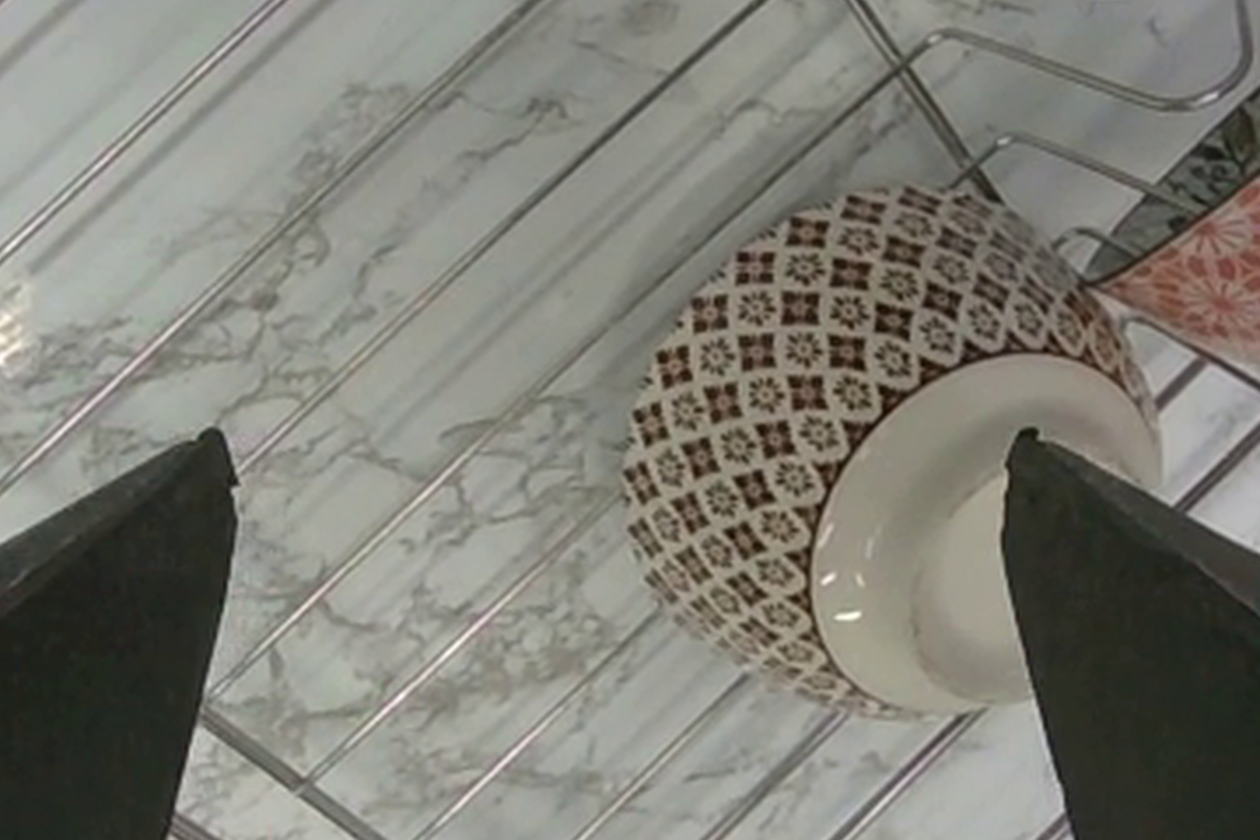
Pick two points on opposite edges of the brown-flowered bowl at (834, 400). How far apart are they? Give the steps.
True span: about 10.4 cm
Opposite edges: (753, 665), (1025, 224)
Span in the image = sqrt((1025 - 753)^2 + (665 - 224)^2) = 518 px
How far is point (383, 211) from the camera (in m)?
0.28
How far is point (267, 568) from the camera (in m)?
0.29
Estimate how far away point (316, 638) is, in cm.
30.1
